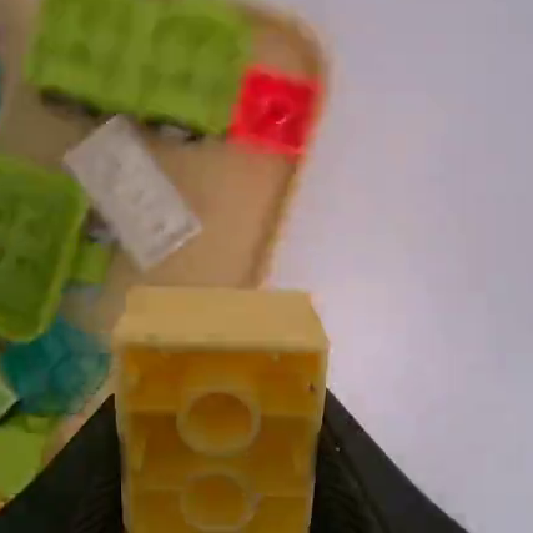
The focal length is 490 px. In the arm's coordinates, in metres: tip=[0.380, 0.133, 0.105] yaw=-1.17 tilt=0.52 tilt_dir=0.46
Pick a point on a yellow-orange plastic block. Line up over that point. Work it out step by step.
Yellow-orange plastic block: at (219, 403)
Going straight down, the gripper lands at: (219, 415)
Offset right in the picture ~ 0.001 m
Offset up in the picture ~ 0.007 m
Picture right, in the arm's axes = (cos(yaw), sin(yaw)) = (cos(-1.17), sin(-1.17)) = (0.390, -0.921)
Picture up, in the arm's axes = (-sin(yaw), cos(yaw)) = (0.921, 0.390)
Move = offset right * picture right + offset up * picture up = 0.001 * (0.390, -0.921) + 0.007 * (0.921, 0.390) = (0.007, 0.002) m
Target = tip + move = (0.380, 0.133) + (0.007, 0.002) = (0.387, 0.135) m
Distance to move = sqrt(0.007**2 + 0.002**2) = 0.007 m
Lined up before the move (within 0.02 m)? 0.007 < 0.02, so yes
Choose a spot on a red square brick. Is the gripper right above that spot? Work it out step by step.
Red square brick: at (276, 111)
Going straight down, the gripper lands at: (219, 415)
Offset right in the picture ~ 0.022 m
Offset up in the picture ~ 0.096 m
Picture right, in the arm's axes = (cos(yaw), sin(yaw)) = (cos(-1.17), sin(-1.17)) = (0.390, -0.921)
Picture up, in the arm's axes = (-sin(yaw), cos(yaw)) = (0.921, 0.390)
Move = offset right * picture right + offset up * picture up = 0.022 * (0.390, -0.921) + 0.096 * (0.921, 0.390) = (0.097, 0.017) m
Target = tip + move = (0.380, 0.133) + (0.097, 0.017) = (0.477, 0.150) m
Distance to move = sqrt(0.097**2 + 0.017**2) = 0.098 m
Lined up (within 0.02 m)? 0.098 >= 0.02, so no
